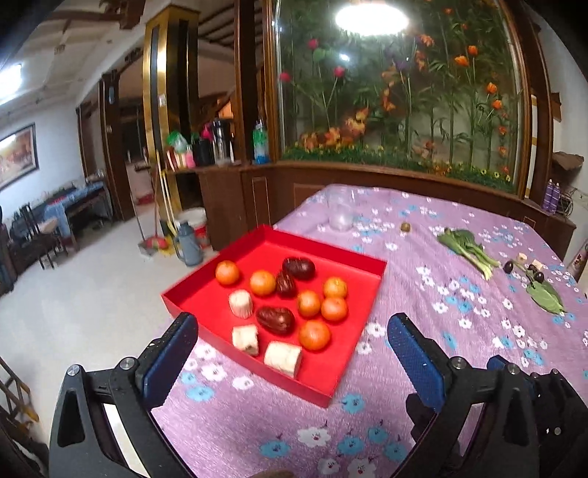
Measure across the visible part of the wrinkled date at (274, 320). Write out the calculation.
Real size ≈ 3.0 cm
Edges: (273, 333), (276, 307)
Apparent size = √((276 - 273)² + (333 - 307)²) = 26 px
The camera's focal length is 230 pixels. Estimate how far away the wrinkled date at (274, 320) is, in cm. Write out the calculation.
Depth = focal length · real size / apparent size = 230 · 3.0 / 26 = 26.5 cm
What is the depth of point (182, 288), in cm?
28.4
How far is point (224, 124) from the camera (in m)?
1.627
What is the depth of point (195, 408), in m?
0.165
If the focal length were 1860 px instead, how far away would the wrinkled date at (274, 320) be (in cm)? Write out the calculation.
Depth = focal length · real size / apparent size = 1860 · 3.0 / 26 = 214.6 cm
